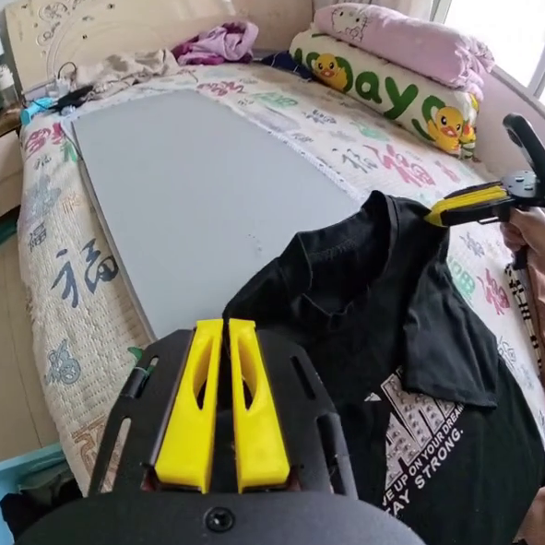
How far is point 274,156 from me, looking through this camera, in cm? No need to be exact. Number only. 56
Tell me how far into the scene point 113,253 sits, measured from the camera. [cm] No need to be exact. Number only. 34
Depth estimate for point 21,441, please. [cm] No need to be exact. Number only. 42
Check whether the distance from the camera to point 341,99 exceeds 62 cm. yes
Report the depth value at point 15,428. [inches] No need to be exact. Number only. 17
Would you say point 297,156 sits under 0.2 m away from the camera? no
